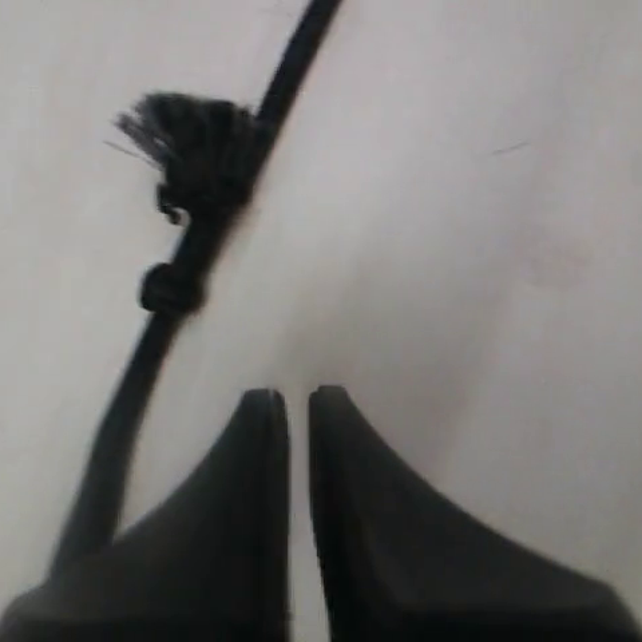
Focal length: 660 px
<question>Operator question: is the frayed knot at pixel column 195, row 142 to the gripper's left in this view?
A. No
B. Yes</question>
<answer>B. Yes</answer>
<question>In the camera's picture, would you move the gripper up or down to point at the frayed knot at pixel column 195, row 142?
A. up
B. down</question>
<answer>A. up</answer>
<question>Forward gap along the tool axis between gripper tips and the frayed knot at pixel column 195, row 142?
A. 107 mm
B. 75 mm</question>
<answer>A. 107 mm</answer>
